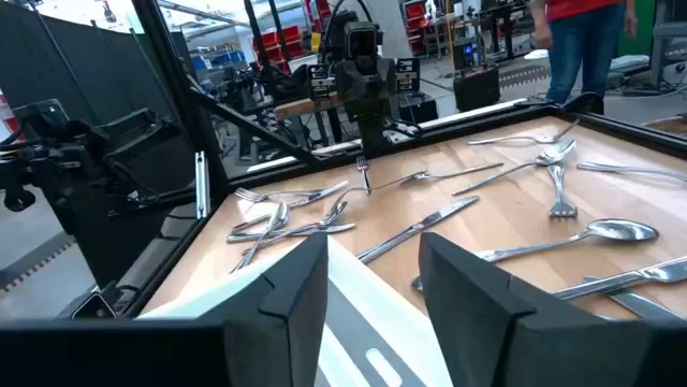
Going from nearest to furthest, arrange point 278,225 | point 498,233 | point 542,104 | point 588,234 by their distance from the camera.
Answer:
1. point 588,234
2. point 498,233
3. point 278,225
4. point 542,104

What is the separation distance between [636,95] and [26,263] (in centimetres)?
557.0

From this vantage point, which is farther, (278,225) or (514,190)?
(278,225)

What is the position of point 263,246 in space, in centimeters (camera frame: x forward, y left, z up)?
(49.3, 11.0, -7.5)

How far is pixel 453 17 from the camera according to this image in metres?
4.68

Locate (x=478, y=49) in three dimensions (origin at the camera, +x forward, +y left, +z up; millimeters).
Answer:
(4724, -1854, 1936)

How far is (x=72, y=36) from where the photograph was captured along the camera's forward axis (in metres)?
2.48

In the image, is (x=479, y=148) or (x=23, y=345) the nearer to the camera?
(x=23, y=345)

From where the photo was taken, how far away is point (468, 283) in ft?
0.24

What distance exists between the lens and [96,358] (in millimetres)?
35

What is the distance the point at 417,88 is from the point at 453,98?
397.8cm

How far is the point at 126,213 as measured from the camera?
81.9 centimetres

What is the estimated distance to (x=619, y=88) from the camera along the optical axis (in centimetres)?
336.7

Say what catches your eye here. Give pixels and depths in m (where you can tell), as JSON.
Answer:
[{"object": "person", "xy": [585, 43]}, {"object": "cutlery", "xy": [430, 219], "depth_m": 0.446}]

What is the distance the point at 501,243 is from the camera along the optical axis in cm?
37.0

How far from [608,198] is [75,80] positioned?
2.98 meters

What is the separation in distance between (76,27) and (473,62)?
4451 millimetres

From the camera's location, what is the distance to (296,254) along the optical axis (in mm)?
87
